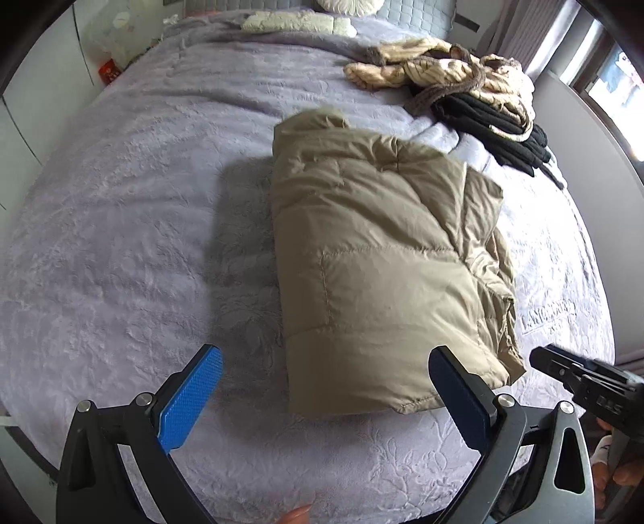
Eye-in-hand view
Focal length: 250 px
Is the distance from the camera to the spot at pixel (273, 463) smaller than the distance from the camera to the spot at pixel (248, 273)? Answer yes or no.
Yes
The spot at pixel (217, 476) — depth?
Roughly 17.9 cm
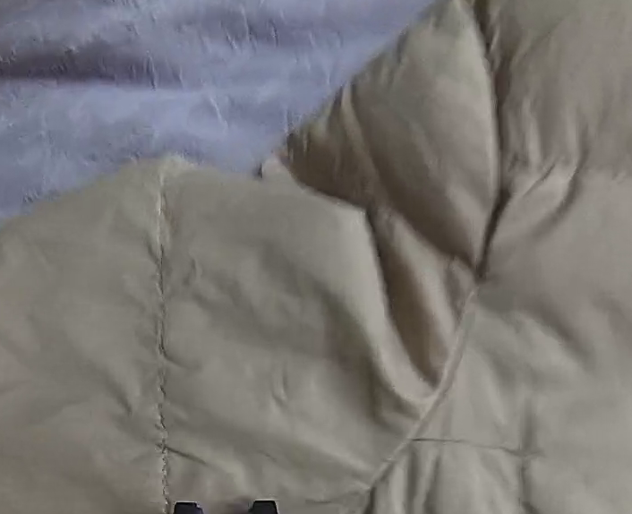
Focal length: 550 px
The spot at pixel (574, 396) — depth?
Roughly 11.6 cm
